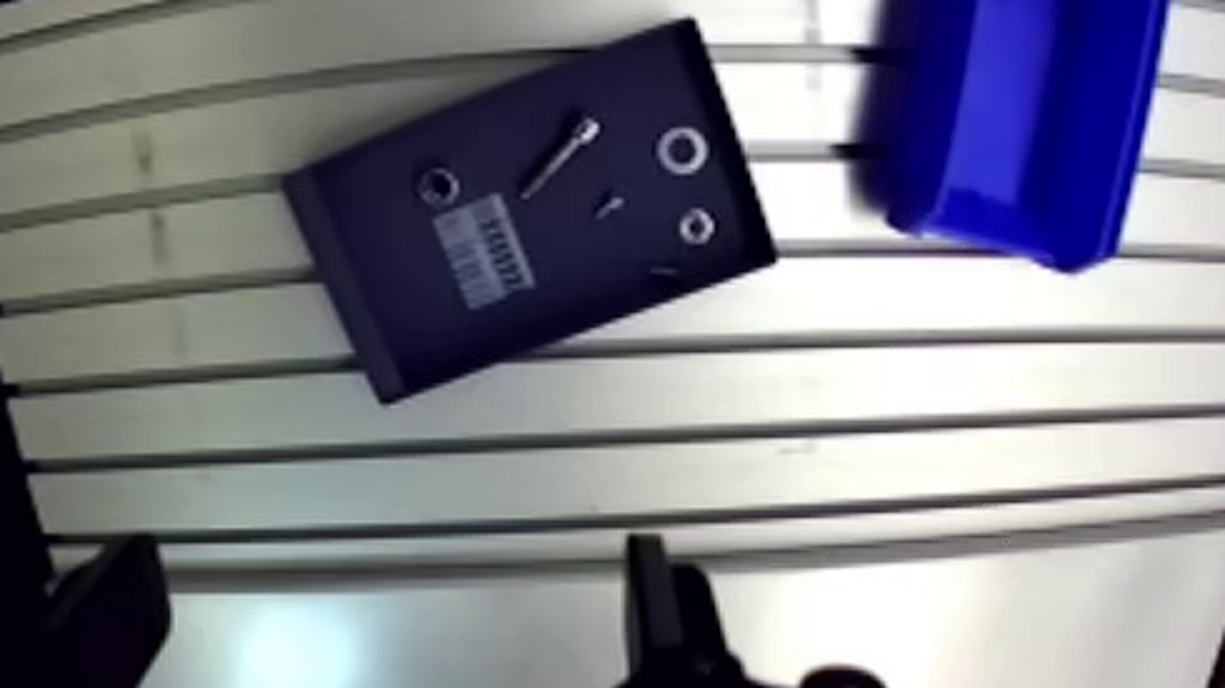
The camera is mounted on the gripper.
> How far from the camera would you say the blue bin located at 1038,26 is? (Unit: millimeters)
The blue bin located at 1038,26 sits about 423 millimetres away.
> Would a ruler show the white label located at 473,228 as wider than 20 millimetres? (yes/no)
yes
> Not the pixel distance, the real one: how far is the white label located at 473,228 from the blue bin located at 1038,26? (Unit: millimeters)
I'd say 318 millimetres.
